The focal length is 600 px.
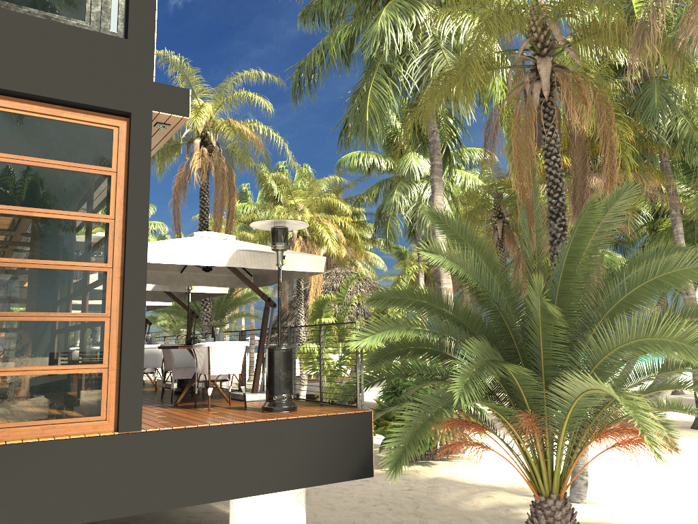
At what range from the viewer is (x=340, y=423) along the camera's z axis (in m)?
6.49

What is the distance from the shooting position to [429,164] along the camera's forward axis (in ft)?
98.7

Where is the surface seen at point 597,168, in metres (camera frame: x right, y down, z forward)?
(8.62, -2.85, 20.98)

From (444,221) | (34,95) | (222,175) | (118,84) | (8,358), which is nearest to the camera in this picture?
(8,358)

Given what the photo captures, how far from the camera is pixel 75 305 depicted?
532 cm

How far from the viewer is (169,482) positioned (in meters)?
5.46

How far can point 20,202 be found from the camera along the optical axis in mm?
5200

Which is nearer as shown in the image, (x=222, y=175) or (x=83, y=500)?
(x=83, y=500)

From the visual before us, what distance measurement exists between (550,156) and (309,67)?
876 centimetres

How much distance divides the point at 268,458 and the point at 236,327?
19.6 m

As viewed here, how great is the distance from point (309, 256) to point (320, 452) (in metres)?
2.53

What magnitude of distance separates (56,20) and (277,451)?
4592 mm

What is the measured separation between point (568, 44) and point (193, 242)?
7507 millimetres

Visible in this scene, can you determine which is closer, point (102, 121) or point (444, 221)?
point (102, 121)

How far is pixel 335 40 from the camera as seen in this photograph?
15732 millimetres

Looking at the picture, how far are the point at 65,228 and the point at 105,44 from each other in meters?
1.78

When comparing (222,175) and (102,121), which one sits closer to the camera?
(102,121)

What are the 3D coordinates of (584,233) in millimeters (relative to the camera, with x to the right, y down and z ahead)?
(2590, -184, 6648)

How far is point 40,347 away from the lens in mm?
5128

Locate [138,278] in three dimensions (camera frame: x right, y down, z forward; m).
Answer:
(-1.94, 0.26, 5.55)

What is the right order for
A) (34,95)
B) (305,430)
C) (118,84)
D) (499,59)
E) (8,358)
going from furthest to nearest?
(499,59) > (305,430) > (118,84) > (34,95) > (8,358)

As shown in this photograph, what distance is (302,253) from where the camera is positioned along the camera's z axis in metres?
7.95

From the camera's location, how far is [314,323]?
53.0 feet
